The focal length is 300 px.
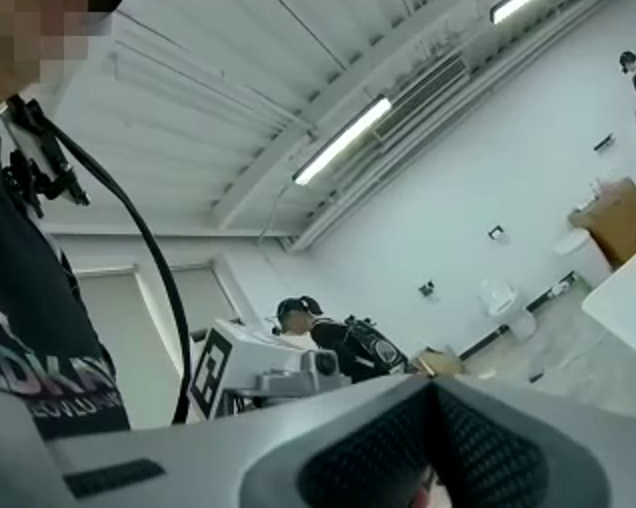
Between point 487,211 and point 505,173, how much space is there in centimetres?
50.6

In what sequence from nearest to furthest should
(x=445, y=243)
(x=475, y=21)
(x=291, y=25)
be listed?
(x=291, y=25) < (x=475, y=21) < (x=445, y=243)

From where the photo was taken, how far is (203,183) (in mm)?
2657

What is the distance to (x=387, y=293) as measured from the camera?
12.388 ft

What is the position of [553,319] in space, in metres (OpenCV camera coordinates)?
(2.114, 0.674, 2.221)

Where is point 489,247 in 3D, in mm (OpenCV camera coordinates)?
(1914, -57, 3061)

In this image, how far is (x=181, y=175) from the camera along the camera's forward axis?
243.5cm

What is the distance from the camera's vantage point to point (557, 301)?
8.121 ft

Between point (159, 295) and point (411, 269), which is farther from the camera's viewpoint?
point (411, 269)

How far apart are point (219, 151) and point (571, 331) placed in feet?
10.303

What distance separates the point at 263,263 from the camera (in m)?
3.549

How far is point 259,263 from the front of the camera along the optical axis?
3.502 m

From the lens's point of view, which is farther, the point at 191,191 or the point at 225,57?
the point at 191,191

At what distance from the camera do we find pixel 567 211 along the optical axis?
253.7 centimetres

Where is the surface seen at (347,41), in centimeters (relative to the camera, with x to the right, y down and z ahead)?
(11.8, -156.7, 197.3)

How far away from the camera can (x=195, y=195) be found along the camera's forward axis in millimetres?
2728

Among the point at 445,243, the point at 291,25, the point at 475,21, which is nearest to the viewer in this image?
the point at 291,25

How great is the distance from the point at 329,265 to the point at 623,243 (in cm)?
347.0

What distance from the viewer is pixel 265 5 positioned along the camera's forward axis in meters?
1.496

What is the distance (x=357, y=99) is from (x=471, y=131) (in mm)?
1527

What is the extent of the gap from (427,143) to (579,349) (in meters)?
2.797

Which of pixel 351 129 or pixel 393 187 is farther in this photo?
pixel 393 187

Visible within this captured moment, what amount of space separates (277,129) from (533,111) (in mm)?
2861
